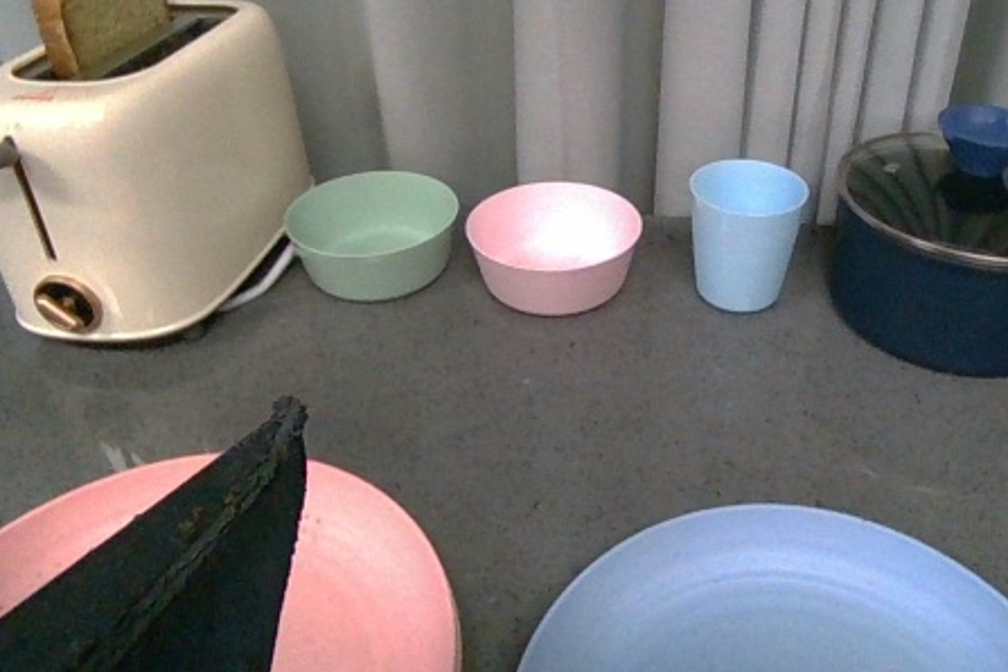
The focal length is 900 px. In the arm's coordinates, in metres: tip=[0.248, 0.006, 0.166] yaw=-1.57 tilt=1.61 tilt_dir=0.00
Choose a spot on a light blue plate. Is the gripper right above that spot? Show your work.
Light blue plate: pixel (781, 637)
Spot straight below the gripper: below the image
Gap right in the image ≈ 0.063 m
Gap up in the image ≈ 0.182 m
Image right, in the arm's axes = (cos(yaw), sin(yaw)) = (cos(-1.57), sin(-1.57)) = (0.001, -1.000)
Image up, in the arm's axes = (-sin(yaw), cos(yaw)) = (1.000, 0.001)
Move = gap right * image right + gap up * image up = 0.063 * (0.001, -1.000) + 0.182 * (1.000, 0.001) = (0.182, -0.063) m
Goal = tip + move = (0.248, 0.006) + (0.182, -0.063) = (0.430, -0.057) m
Length of the move = sqrt(0.182^2 + (-0.063)^2) = 0.193 m
Lined up (within 0.02 m)? 0.193 >= 0.02, so no
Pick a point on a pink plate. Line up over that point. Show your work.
Pink plate: pixel (368, 641)
Spot straight below the gripper: below the image
Gap right in the image ≈ -0.112 m
Gap up in the image ≈ 0.175 m
Image right, in the arm's axes = (cos(yaw), sin(yaw)) = (cos(-1.57), sin(-1.57)) = (0.001, -1.000)
Image up, in the arm's axes = (-sin(yaw), cos(yaw)) = (1.000, 0.001)
Move = gap right * image right + gap up * image up = -0.112 * (0.001, -1.000) + 0.175 * (1.000, 0.001) = (0.175, 0.112) m
Goal = tip + move = (0.248, 0.006) + (0.175, 0.112) = (0.423, 0.118) m
Length of the move = sqrt(0.175^2 + 0.112^2) = 0.208 m
Lined up to begin with (within 0.02 m)? 0.208 >= 0.02, so no
